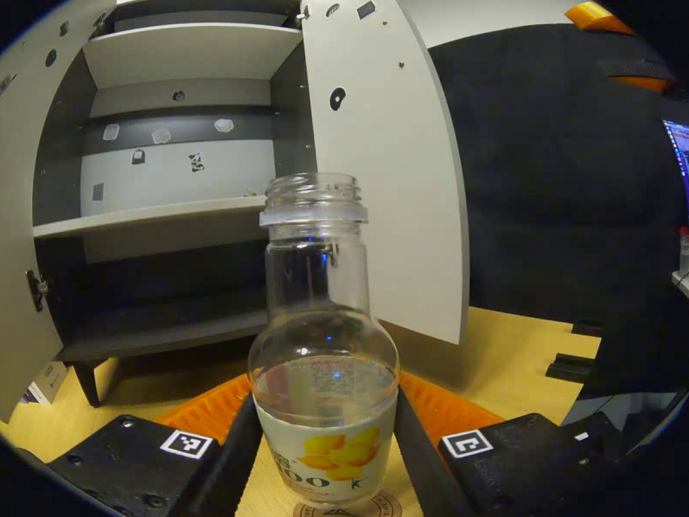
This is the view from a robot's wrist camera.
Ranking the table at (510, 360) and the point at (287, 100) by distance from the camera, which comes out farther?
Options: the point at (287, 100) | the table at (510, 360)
the point at (287, 100)
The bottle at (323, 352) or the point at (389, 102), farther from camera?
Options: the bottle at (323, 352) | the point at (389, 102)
the point at (389, 102)
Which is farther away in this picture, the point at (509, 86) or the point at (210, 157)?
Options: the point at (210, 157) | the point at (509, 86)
the point at (509, 86)
